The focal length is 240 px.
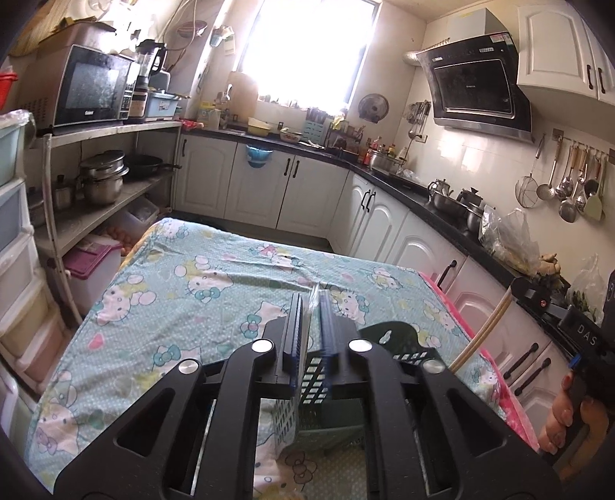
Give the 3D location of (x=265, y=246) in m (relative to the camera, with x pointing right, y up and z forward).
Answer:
(-0.103, -0.003, 0.576)

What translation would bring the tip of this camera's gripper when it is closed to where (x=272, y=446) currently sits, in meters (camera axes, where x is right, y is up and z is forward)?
(-0.038, -0.188, 0.061)

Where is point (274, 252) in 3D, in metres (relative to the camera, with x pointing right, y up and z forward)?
(-0.079, -0.017, 0.565)

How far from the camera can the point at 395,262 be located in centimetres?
100.8

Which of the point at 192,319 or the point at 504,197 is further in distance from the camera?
the point at 504,197

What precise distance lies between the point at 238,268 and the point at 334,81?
2.20m

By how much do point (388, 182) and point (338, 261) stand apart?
0.75m

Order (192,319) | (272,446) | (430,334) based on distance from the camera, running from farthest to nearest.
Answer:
(430,334), (192,319), (272,446)

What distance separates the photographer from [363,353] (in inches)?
2.88

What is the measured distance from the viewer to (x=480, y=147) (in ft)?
3.60

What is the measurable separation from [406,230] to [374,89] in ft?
5.64

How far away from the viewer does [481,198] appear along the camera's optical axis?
1.02 meters

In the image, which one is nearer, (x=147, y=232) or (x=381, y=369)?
(x=381, y=369)

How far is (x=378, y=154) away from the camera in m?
1.56

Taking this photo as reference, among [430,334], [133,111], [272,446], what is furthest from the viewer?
[133,111]

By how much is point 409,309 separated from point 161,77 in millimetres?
1800

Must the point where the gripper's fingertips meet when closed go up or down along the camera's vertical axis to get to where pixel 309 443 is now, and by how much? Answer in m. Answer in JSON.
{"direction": "down", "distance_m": 0.143}

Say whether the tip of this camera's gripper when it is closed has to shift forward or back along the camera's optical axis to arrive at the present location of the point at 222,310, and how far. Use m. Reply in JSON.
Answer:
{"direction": "forward", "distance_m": 0.227}

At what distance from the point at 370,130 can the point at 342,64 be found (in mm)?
752

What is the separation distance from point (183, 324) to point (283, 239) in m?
1.53

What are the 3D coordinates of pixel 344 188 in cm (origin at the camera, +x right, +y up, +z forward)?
(27.9, 42.6, 171.8)

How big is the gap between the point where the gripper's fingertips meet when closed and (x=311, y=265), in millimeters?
432

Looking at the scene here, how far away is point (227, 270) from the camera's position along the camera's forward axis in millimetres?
452

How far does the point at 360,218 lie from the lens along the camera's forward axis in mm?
1426

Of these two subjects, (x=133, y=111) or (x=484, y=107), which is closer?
(x=133, y=111)

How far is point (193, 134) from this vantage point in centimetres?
137.4

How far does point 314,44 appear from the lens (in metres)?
1.68
